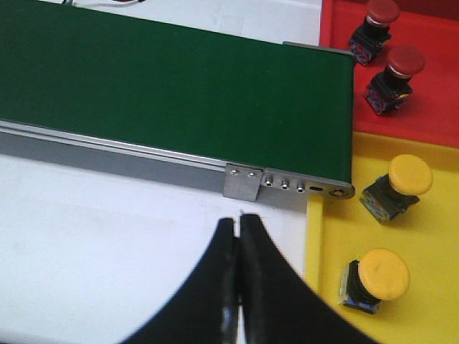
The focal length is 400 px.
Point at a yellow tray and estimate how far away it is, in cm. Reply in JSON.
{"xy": [447, 236], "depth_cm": 40.1}
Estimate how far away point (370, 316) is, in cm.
35.7
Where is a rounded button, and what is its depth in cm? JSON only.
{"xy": [405, 58], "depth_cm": 41.6}
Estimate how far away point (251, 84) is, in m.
0.397
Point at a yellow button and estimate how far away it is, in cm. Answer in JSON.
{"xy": [383, 272], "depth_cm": 30.3}
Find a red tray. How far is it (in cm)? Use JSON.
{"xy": [452, 109], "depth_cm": 48.2}
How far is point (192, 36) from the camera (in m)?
0.423
